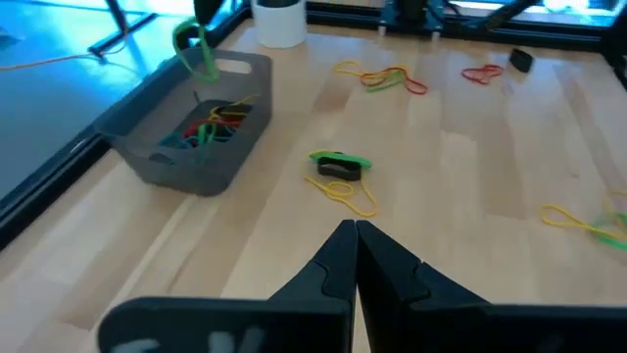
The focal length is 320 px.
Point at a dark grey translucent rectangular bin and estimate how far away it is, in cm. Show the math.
Location: (155, 113)
Edges: (139, 174), (266, 57)
Size in the image = √((266 − 139)² + (174 − 57)²) = 173 px
Real size ≈ 21.8 cm
Depth = focal length × real size ÷ size in the image = 320 × 21.8 ÷ 173 = 40.3 cm
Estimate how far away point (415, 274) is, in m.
0.068
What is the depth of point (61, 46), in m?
2.591
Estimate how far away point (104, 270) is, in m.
0.308
